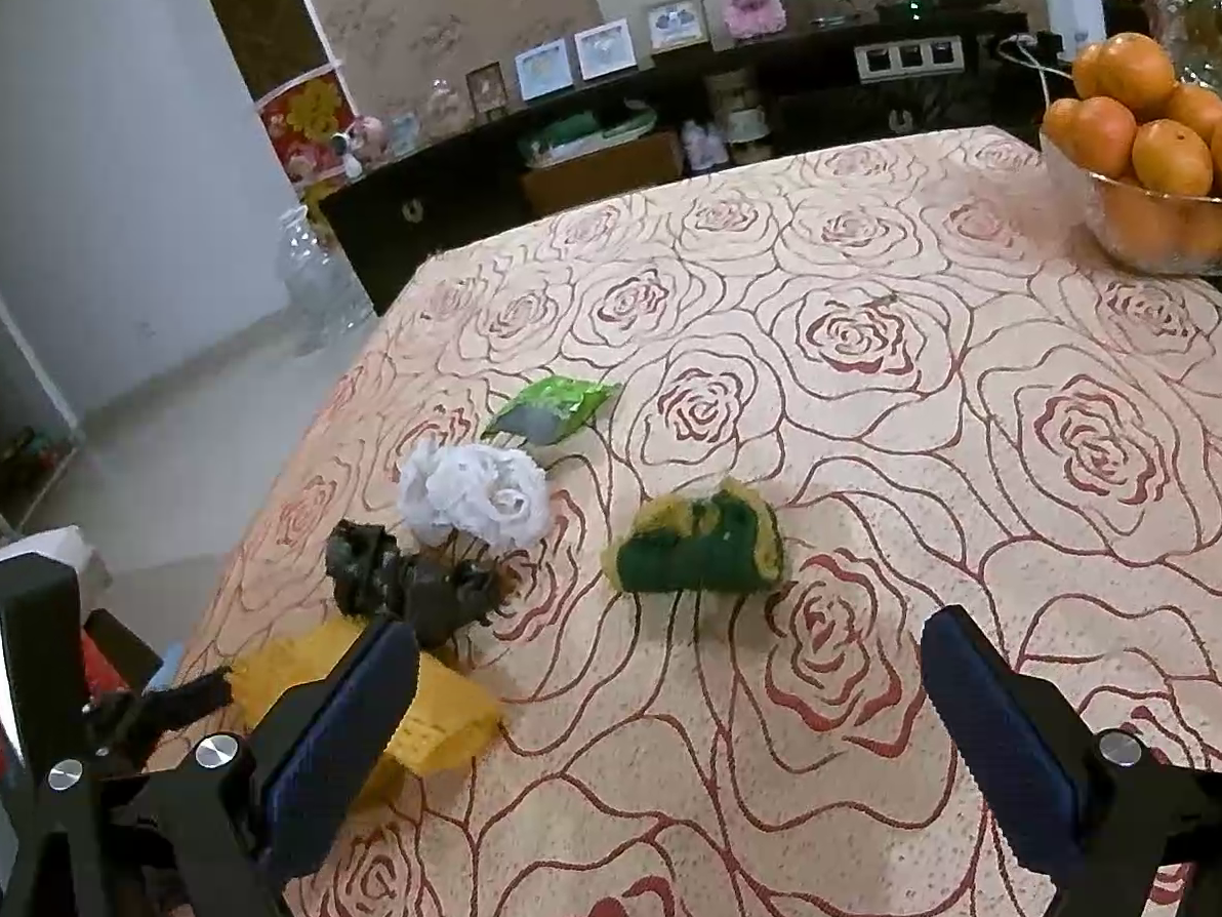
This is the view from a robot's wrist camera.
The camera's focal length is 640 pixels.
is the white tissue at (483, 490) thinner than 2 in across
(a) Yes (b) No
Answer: a
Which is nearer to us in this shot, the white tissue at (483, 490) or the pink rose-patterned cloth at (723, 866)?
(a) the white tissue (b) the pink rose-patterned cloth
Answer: b
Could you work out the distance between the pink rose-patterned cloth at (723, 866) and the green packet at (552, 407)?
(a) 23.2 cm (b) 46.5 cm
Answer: a
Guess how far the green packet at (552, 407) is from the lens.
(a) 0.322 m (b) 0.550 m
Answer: a
